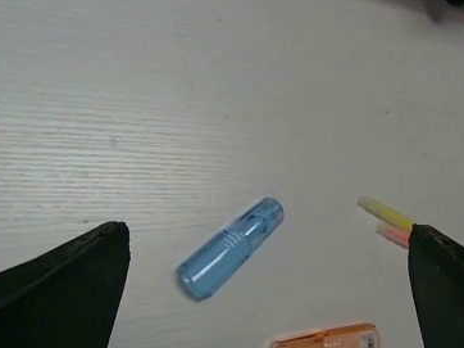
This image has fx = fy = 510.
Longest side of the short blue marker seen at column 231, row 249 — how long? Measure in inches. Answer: I make the short blue marker seen at column 231, row 249 about 3.4 inches.
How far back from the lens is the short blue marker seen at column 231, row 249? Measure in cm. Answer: About 32.7 centimeters.
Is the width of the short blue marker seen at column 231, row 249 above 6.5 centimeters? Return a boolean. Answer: false
